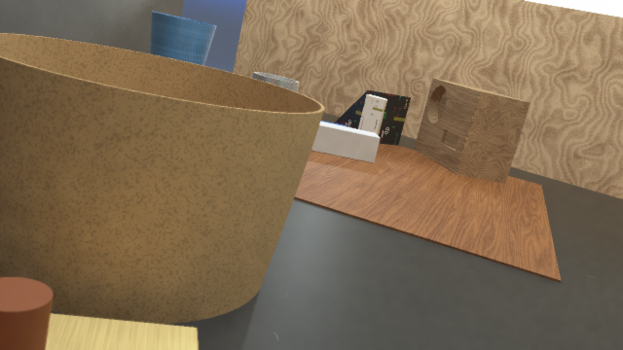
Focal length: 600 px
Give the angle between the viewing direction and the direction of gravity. 77°
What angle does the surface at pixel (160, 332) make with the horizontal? 0°
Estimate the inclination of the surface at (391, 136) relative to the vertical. 0°
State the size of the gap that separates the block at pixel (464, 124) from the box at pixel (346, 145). 111 millimetres
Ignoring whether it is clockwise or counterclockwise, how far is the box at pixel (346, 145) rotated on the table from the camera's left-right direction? 5°
